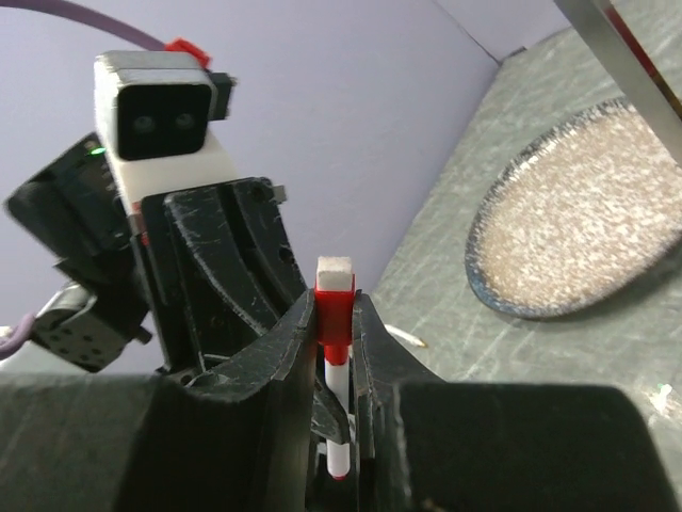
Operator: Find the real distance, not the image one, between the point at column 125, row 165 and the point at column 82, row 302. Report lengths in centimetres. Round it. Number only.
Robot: 14
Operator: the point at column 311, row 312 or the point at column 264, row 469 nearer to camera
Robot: point at column 264, row 469
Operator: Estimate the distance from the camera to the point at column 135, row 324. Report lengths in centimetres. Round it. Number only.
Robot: 28
